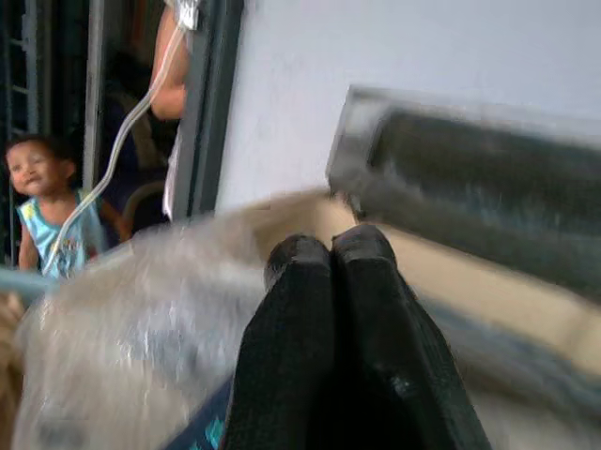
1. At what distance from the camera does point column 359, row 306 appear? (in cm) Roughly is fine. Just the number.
6
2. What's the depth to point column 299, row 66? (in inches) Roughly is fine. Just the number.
24
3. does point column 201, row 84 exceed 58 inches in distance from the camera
No
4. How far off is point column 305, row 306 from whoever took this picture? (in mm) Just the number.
63
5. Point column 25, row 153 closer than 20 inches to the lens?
No
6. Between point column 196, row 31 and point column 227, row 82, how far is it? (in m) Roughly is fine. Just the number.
0.11
